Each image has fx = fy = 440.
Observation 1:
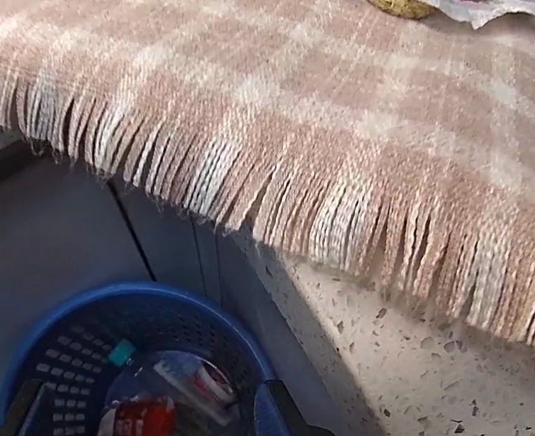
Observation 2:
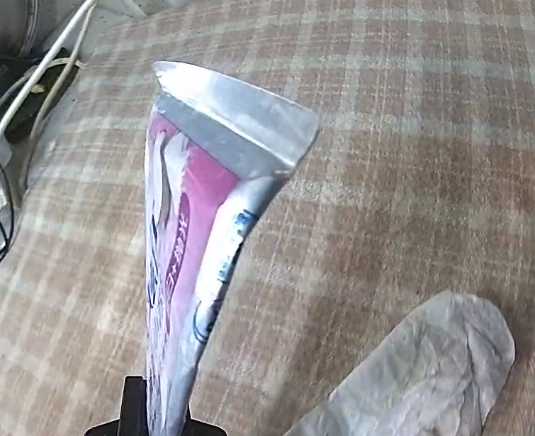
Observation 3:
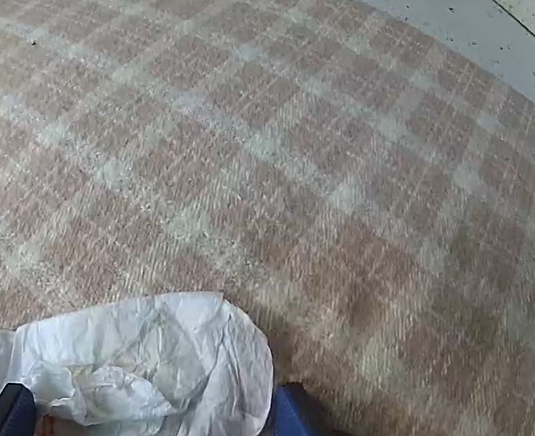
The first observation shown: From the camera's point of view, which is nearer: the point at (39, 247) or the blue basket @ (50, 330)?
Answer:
the point at (39, 247)
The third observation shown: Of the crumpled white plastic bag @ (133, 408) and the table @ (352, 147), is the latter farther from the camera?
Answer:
yep
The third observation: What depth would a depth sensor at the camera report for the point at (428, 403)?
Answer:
120 mm
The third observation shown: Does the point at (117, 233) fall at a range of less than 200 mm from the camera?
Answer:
yep
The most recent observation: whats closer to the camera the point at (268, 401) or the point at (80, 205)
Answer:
the point at (268, 401)
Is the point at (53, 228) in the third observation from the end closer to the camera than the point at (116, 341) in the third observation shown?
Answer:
nope
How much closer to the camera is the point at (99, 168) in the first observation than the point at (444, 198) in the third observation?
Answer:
33 mm
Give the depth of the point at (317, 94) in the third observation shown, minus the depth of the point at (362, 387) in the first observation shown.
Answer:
89 mm
